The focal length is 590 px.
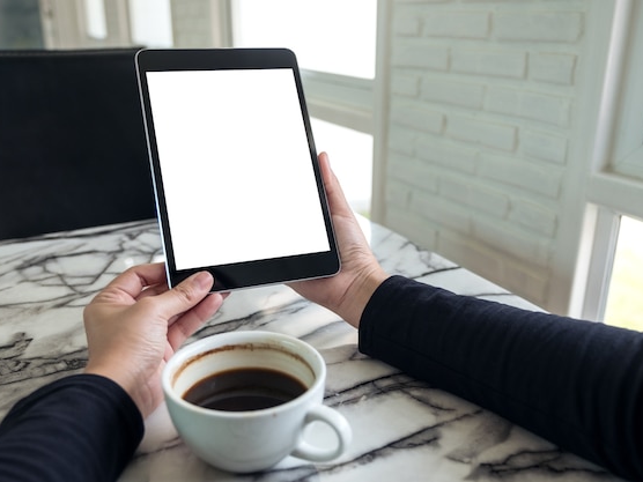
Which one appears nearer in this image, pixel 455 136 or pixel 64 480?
pixel 64 480

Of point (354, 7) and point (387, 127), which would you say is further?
point (354, 7)

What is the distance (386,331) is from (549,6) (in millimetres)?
553

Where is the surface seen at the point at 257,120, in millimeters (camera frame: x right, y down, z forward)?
(-62, -116, 571)

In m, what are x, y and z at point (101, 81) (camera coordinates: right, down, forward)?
(-0.37, -0.27, 1.00)

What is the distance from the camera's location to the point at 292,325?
0.59m

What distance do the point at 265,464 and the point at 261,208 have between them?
0.25 meters

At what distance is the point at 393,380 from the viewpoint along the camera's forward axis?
1.61 feet

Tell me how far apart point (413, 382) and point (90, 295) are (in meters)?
0.37

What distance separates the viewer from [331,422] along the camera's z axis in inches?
13.5

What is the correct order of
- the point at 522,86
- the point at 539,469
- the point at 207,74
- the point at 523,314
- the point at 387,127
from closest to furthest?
the point at 539,469 → the point at 523,314 → the point at 207,74 → the point at 522,86 → the point at 387,127

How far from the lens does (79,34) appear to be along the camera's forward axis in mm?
3739

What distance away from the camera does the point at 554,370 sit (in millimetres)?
418

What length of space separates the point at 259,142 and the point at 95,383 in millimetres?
276

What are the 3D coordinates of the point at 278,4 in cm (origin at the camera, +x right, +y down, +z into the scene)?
(-13, -73, 182)

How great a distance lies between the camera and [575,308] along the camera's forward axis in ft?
2.81

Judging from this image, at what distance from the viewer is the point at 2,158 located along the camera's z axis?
96 cm

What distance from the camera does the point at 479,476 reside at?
0.39 meters

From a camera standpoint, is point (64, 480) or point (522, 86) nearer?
point (64, 480)

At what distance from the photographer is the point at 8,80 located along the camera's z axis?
0.95 meters

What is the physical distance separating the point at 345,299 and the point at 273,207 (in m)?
0.11

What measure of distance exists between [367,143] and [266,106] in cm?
99

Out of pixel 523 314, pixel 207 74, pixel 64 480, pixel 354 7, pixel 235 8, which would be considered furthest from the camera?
pixel 235 8
